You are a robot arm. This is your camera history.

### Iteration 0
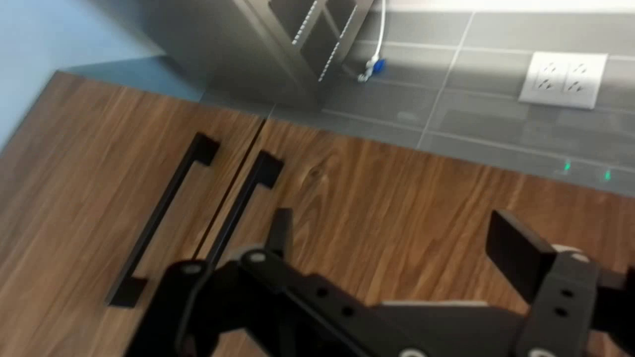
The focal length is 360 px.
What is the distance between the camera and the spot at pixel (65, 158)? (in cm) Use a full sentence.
In camera coordinates, the spot at pixel (65, 158) has a depth of 60.4 centimetres.

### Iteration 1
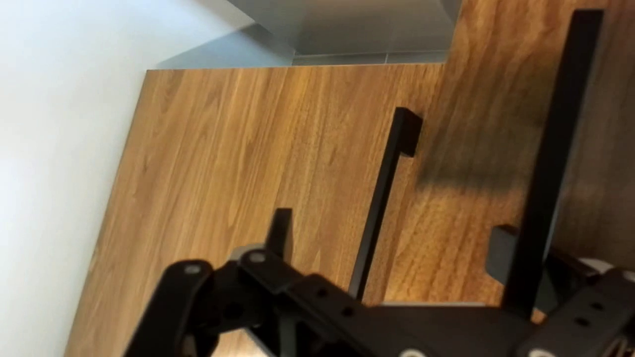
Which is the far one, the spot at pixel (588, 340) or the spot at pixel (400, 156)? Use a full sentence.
Of the spot at pixel (588, 340) and the spot at pixel (400, 156), the more distant from the viewpoint is the spot at pixel (400, 156).
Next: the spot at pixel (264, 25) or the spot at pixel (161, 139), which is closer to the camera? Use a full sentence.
Of the two, the spot at pixel (264, 25) and the spot at pixel (161, 139), the one nearest the camera is the spot at pixel (161, 139).
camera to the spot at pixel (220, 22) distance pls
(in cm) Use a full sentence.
The image puts the spot at pixel (220, 22) at a depth of 76.7 centimetres.
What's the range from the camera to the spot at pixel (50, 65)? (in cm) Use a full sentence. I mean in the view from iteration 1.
From where the picture was taken, the spot at pixel (50, 65) is about 55.5 centimetres away.

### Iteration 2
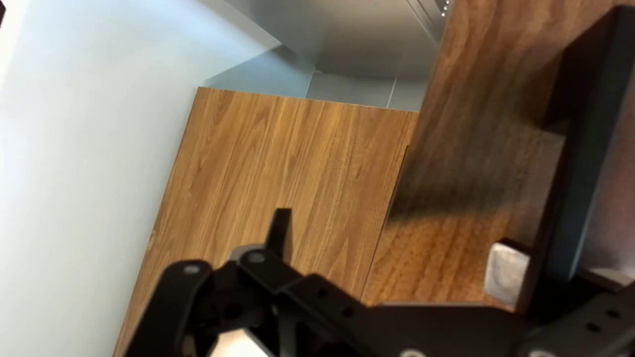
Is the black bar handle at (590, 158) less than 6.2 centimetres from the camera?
No
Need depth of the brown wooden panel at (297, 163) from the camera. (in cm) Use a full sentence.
The brown wooden panel at (297, 163) appears at a camera distance of 57.1 centimetres.

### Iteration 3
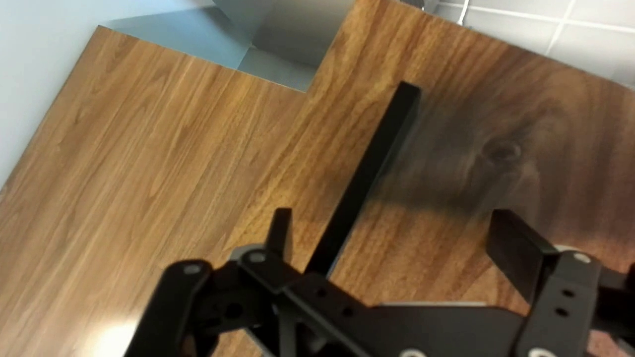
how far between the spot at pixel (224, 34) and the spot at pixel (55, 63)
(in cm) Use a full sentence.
As the crow flies, the spot at pixel (224, 34) to the spot at pixel (55, 63) is 38.8 centimetres.
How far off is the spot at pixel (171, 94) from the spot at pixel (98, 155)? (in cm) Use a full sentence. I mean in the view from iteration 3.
From the spot at pixel (98, 155) to the spot at pixel (171, 94) it is 15.0 centimetres.
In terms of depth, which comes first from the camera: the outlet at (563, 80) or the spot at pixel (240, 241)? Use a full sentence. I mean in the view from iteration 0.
Depth-wise, of the outlet at (563, 80) and the spot at pixel (240, 241), the nearer is the spot at pixel (240, 241).
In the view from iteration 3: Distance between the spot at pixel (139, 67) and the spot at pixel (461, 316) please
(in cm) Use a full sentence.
The vector from the spot at pixel (139, 67) to the spot at pixel (461, 316) has a length of 61.5 centimetres.
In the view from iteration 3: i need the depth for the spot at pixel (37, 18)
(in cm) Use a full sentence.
The spot at pixel (37, 18) sits 59.3 centimetres from the camera.
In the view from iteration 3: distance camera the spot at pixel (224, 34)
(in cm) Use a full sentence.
The distance between the camera and the spot at pixel (224, 34) comes out to 90.9 centimetres.
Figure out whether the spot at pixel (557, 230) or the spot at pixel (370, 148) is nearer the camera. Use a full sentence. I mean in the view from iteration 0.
Of the spot at pixel (370, 148) and the spot at pixel (557, 230), nearest the camera position is the spot at pixel (557, 230).
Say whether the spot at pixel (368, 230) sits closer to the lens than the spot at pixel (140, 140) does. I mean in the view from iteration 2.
Yes
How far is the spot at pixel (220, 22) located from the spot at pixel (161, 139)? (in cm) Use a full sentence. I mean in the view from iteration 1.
Measured point to point, the spot at pixel (220, 22) and the spot at pixel (161, 139) are 33.3 centimetres apart.
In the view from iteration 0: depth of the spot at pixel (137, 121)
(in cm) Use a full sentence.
Looking through the camera, the spot at pixel (137, 121) is about 55.6 centimetres away.
